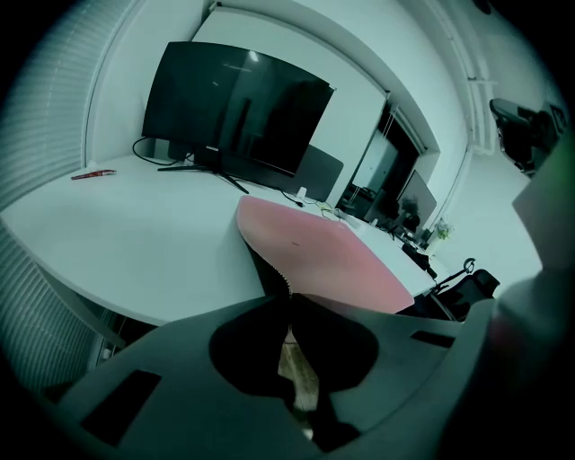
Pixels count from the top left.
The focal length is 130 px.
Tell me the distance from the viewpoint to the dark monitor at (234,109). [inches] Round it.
about 13 in
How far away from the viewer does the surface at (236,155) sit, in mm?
about 427 mm
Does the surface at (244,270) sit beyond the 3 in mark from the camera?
yep
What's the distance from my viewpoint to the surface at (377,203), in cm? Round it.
about 84 cm
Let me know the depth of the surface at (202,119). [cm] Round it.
about 34 cm
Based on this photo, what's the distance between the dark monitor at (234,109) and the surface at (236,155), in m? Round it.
about 0.16 m
